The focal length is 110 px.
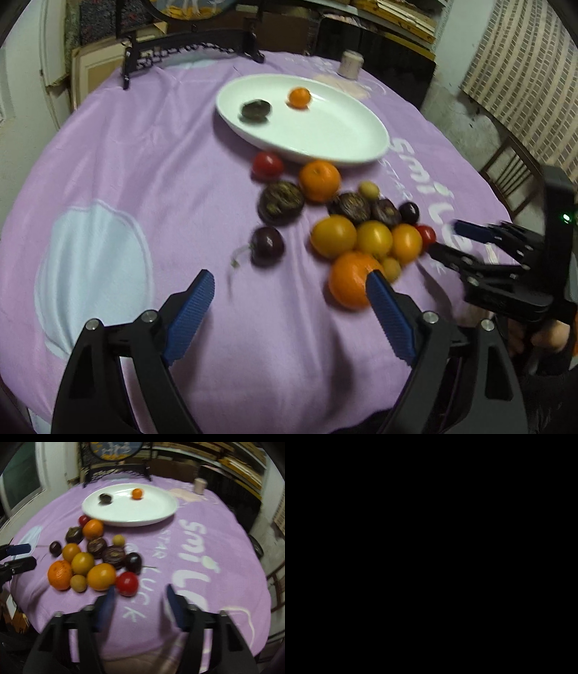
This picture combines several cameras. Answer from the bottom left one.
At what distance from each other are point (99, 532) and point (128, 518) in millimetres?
83

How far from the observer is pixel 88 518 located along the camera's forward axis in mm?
213

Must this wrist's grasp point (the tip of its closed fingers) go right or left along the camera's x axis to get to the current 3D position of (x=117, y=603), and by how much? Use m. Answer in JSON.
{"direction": "left", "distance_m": 0.032}

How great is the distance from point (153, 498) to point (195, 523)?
15.6cm

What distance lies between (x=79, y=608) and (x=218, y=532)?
0.35m

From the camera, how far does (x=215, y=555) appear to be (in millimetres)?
190

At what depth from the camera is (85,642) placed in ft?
0.14

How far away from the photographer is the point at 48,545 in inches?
7.21

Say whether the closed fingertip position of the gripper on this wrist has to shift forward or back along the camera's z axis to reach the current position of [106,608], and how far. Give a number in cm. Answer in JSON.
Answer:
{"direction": "back", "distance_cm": 4.6}

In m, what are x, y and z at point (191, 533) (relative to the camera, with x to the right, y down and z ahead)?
(0.115, -0.056, 0.226)

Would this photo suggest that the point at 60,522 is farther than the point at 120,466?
No

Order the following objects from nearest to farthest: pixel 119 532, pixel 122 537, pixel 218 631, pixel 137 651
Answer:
pixel 218 631, pixel 137 651, pixel 122 537, pixel 119 532

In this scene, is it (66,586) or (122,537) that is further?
(122,537)

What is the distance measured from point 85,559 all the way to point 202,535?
0.797 ft

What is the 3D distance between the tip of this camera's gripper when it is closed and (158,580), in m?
0.04

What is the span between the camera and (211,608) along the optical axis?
0.417 feet

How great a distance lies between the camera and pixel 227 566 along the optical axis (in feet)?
0.57

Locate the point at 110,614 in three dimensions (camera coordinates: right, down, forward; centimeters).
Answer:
(-3.9, 7.0, 12.1)

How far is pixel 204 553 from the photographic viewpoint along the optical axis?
0.19 meters

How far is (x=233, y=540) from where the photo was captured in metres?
0.23

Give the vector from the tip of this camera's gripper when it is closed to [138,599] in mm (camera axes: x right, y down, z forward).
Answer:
(-4, 17, 9)

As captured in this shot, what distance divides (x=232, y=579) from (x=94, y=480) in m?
0.76

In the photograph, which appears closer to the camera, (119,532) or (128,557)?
(128,557)

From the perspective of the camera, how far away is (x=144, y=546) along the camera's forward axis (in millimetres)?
195

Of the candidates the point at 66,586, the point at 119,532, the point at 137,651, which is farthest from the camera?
the point at 119,532

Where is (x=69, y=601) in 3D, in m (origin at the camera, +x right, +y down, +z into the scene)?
(-0.102, 0.061, 0.124)

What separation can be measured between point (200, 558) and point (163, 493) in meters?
0.24
